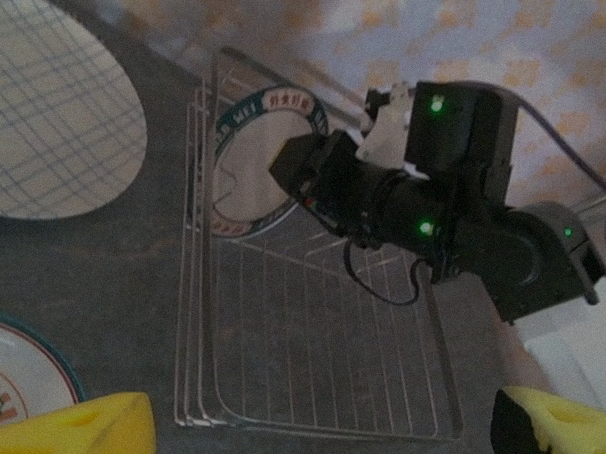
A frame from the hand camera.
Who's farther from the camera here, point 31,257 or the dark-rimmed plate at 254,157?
the dark-rimmed plate at 254,157
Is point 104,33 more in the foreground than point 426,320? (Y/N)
Y
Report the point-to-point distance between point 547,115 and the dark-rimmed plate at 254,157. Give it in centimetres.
around 47.6 cm
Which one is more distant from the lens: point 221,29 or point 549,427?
point 221,29
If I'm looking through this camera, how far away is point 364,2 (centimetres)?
around 62.5 cm
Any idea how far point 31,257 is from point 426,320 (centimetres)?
around 55.8 cm
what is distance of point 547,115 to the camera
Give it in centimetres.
around 77.5 cm
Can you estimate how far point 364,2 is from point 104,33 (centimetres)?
around 30.8 cm
